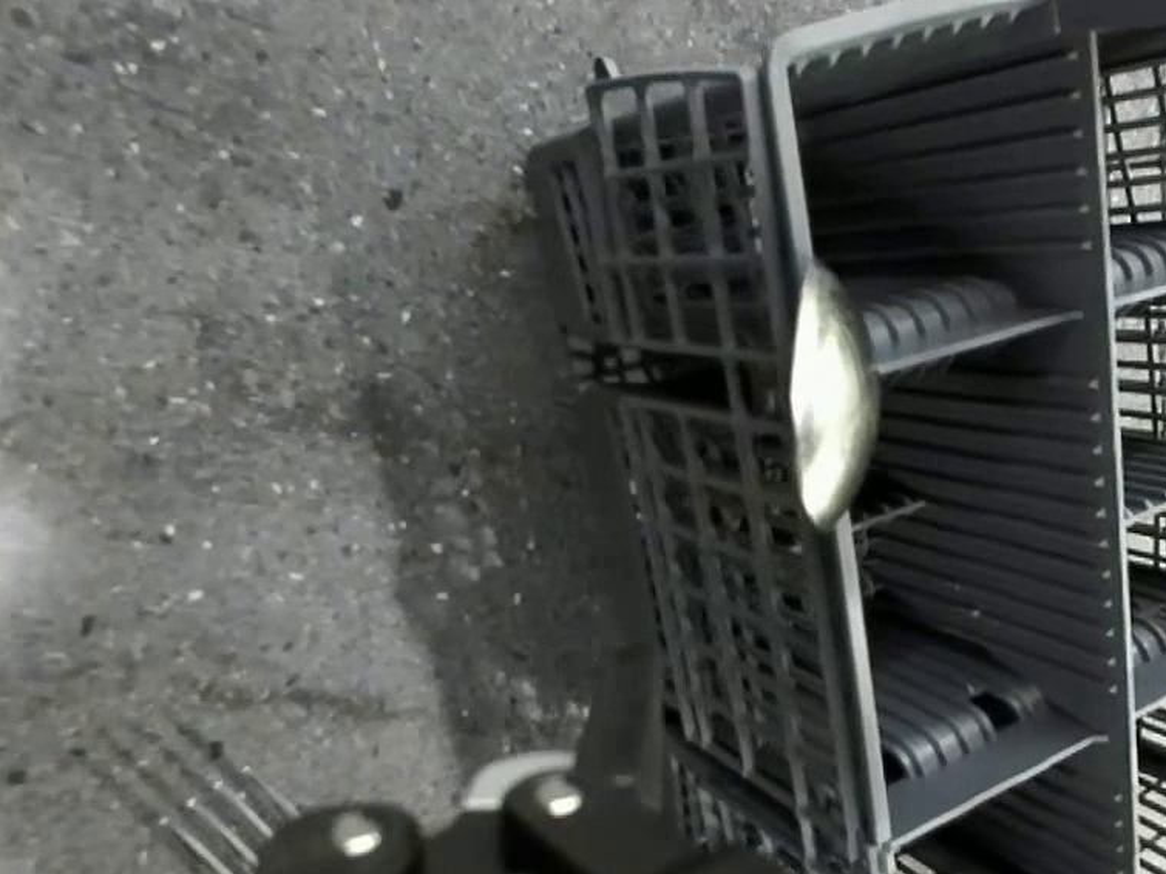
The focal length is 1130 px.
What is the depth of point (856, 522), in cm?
29.1
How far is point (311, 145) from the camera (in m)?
0.260
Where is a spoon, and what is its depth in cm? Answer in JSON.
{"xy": [830, 392], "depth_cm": 17.3}
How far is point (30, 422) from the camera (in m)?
0.240
